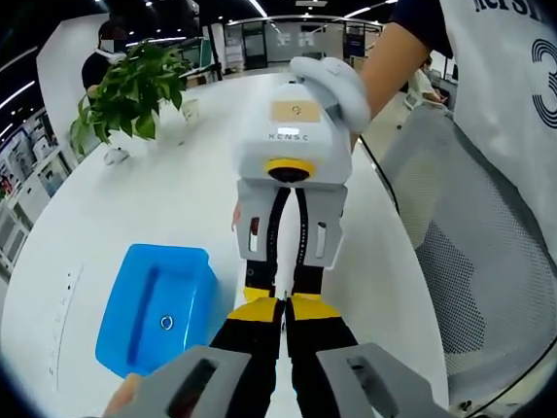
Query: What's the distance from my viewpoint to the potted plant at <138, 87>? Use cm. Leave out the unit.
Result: 33.3
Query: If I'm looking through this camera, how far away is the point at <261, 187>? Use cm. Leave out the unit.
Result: 15.6
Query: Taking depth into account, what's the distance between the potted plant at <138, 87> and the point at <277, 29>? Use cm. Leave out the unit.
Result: 607.5
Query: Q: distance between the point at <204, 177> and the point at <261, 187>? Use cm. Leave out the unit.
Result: 28.2
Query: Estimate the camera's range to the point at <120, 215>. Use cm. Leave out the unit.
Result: 33.8
